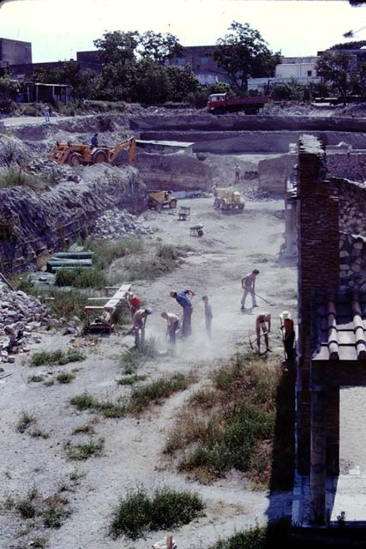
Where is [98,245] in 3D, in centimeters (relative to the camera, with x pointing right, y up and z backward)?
(-310, 106, -3008)

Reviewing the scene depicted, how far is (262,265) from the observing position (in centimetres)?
2769

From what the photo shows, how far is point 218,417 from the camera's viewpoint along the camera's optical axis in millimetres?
13773

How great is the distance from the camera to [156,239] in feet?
106

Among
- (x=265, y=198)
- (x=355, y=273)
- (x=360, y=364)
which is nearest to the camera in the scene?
(x=360, y=364)

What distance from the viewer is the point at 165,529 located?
10516 mm

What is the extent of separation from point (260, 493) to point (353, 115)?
5186 cm

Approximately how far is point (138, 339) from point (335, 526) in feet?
33.1

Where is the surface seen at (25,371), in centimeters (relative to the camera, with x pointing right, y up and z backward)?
(-334, -207, -1741)

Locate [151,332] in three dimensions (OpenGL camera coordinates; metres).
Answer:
(-0.76, -1.42, -19.89)

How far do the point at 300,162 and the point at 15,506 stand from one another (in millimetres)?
6127

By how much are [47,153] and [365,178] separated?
16.9 m

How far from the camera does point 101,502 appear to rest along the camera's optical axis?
1152 cm

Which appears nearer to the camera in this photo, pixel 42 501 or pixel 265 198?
pixel 42 501

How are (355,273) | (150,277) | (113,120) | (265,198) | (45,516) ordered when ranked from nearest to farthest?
(45,516)
(355,273)
(150,277)
(265,198)
(113,120)

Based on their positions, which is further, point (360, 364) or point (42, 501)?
point (42, 501)

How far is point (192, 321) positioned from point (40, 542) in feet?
36.3

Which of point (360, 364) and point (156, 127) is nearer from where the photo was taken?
point (360, 364)

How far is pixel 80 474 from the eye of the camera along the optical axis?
1244 cm

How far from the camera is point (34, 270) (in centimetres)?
2648

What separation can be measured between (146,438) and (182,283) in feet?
39.2

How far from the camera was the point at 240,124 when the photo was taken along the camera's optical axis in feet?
194

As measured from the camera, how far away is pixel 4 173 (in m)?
30.7
